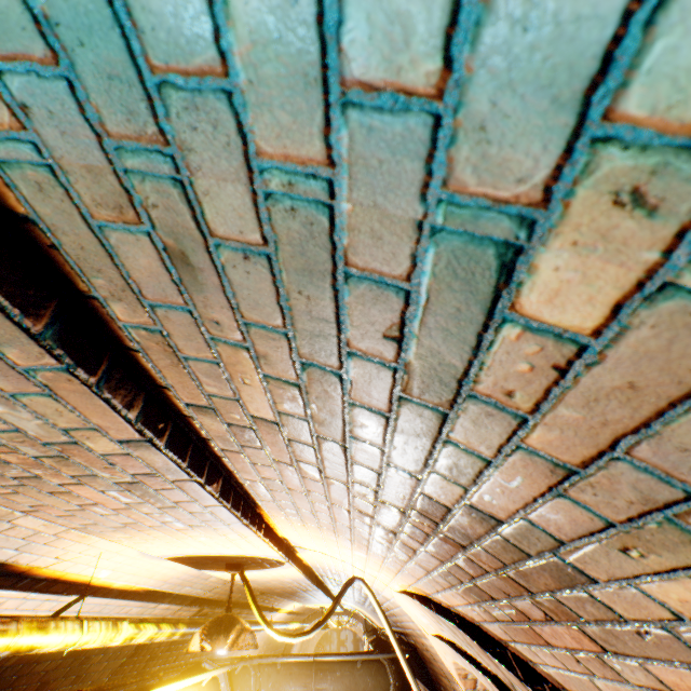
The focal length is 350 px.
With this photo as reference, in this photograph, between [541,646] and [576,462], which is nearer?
[576,462]

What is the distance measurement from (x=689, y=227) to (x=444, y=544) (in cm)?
108

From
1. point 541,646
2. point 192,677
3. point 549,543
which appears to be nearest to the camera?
point 549,543

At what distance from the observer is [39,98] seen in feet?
1.20

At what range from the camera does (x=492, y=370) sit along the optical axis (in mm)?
428

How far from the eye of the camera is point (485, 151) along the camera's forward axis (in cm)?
26

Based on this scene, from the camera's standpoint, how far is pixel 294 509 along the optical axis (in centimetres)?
167

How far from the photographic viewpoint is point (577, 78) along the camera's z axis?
8.4 inches

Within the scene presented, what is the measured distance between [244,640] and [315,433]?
2286 millimetres

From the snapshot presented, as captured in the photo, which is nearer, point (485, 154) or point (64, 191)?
point (485, 154)

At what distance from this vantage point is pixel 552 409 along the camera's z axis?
0.42m

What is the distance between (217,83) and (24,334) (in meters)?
0.51

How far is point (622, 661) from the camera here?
81cm

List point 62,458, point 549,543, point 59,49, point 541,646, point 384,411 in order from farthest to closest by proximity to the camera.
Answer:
point 541,646
point 62,458
point 549,543
point 384,411
point 59,49

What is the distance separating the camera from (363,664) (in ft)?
13.4

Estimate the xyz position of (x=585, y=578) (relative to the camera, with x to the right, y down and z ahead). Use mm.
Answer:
(472, 457, 678)

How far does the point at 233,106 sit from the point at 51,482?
1.32 meters

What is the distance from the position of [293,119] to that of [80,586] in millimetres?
3507

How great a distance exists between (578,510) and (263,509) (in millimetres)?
1618

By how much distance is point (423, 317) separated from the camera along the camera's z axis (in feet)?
1.37

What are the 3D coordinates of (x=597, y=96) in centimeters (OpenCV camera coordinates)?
(16, -15, 21)

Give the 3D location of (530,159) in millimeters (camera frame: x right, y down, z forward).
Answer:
(136, -137, 253)

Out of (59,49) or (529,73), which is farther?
(59,49)
